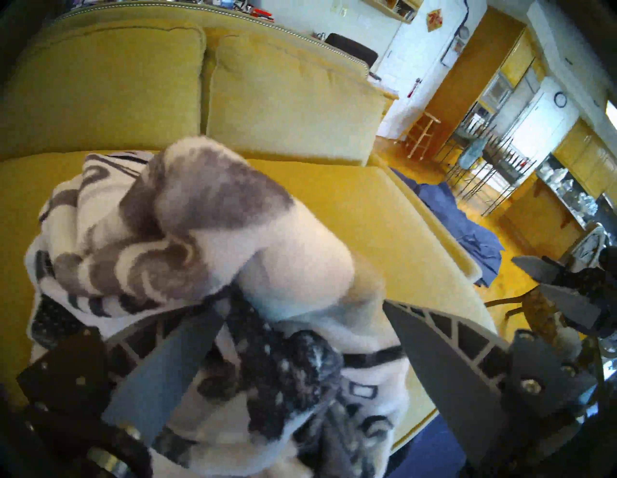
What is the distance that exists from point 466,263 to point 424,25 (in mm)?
3001

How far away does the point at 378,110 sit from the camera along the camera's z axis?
0.822 metres

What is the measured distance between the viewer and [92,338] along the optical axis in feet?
0.173

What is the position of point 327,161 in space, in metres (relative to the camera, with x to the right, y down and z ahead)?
(0.064, -0.260, 0.760)

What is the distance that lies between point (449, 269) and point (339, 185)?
351mm

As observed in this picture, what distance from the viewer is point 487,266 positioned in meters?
2.069

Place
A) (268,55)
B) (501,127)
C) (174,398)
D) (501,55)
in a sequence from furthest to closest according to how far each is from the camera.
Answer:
(501,127)
(501,55)
(268,55)
(174,398)

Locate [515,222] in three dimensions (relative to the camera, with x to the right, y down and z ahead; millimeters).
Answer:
(3060, -254, 3032)

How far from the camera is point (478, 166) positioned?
3294mm

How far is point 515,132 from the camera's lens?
3.393m

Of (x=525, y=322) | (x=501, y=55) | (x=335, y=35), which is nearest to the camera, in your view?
(x=335, y=35)

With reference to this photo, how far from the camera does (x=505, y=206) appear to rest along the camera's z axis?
3.333 m

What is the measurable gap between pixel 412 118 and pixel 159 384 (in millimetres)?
4045

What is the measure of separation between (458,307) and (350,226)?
29.6cm

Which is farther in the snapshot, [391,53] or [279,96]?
[391,53]

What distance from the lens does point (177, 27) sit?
419 millimetres

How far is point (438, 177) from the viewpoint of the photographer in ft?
10.602

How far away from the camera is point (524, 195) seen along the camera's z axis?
9.401 ft

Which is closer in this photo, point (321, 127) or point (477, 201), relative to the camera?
point (321, 127)

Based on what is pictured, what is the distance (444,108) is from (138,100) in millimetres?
3765

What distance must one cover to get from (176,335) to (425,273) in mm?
532

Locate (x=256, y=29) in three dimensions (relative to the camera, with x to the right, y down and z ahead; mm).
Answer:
(-163, -663, 633)

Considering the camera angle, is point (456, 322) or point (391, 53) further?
point (391, 53)
